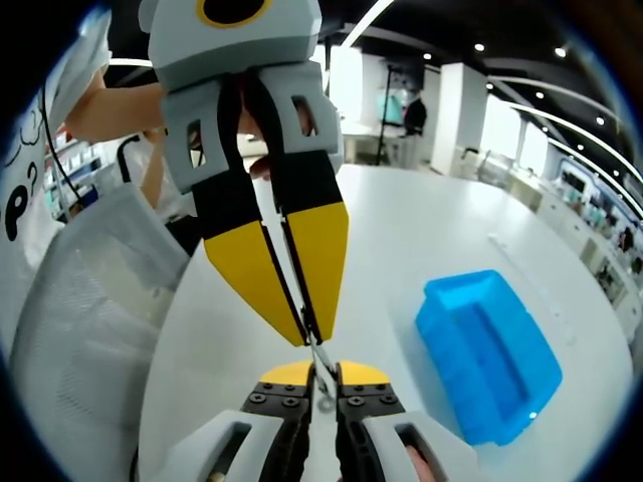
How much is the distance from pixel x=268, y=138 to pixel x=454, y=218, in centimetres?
approximately 48.3cm
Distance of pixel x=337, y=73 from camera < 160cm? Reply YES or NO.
NO
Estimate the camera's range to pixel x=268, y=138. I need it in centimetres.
approximately 7.8cm
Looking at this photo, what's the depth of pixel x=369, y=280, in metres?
approximately 0.272m
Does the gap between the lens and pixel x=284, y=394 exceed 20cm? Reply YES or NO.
NO
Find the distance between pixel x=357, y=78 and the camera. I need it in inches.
approximately 95.6in
